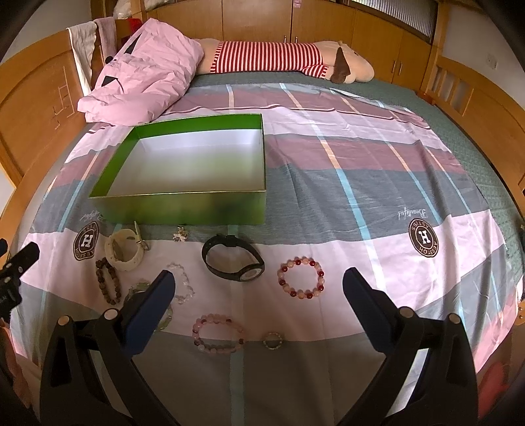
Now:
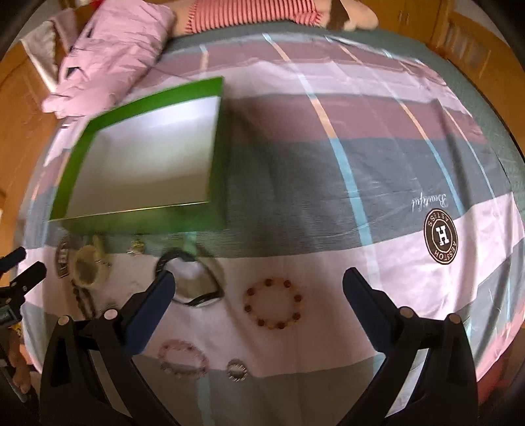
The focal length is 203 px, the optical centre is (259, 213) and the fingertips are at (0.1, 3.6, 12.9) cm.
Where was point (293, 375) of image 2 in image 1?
[322, 341]
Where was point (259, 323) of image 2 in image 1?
[291, 294]
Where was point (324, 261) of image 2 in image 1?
[338, 248]
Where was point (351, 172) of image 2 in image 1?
[352, 191]
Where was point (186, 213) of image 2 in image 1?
[232, 206]
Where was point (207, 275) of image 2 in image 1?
[247, 256]
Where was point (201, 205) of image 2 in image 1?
[256, 195]
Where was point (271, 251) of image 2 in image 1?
[298, 240]
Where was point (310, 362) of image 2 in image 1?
[335, 329]
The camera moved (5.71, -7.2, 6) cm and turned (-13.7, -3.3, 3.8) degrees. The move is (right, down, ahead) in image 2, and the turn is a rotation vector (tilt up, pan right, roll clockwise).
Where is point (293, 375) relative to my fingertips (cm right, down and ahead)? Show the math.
Match in image 1: (322, 341)
Lens distortion: too large to triangulate
Depth by eye ≈ 15.6 cm
Right of the camera ≈ 3.5 cm
Down from the camera ≈ 16.6 cm
From the fingertips = (right, down, depth) − fingertips = (3.5, 16.6, 15.6) − (0.1, 3.6, 12.9) = (3.4, 13.0, 2.7) cm
Between the fingers? no
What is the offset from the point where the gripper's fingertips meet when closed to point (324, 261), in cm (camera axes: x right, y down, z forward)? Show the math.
Match in image 1: (338, 248)
Lens distortion: small
Corrected for the turn = (338, 248) rotated by (13.7, 3.3, -3.8) degrees = (352, 194)
Shift in y = 194 − 261 = -67 px
Pixels from centre = 194 − 213 = -19 px
Depth = (focal length × move down − pixels from centre × move ahead) ÷ shift = (203 × (-7.2) − (-19) × 6) ÷ (-67) = (-1461.6 − (-114)) ÷ (-67) = -1347.6 ÷ (-67) = 20.1 cm
Right of the camera ≈ 6.9 cm
Down from the camera ≈ 5.1 cm
From the fingertips = (right, down, depth) − fingertips = (6.9, 5.1, 20.1) − (0.1, 3.6, 12.9) = (6.8, 1.5, 7.2) cm
Between the fingers? no
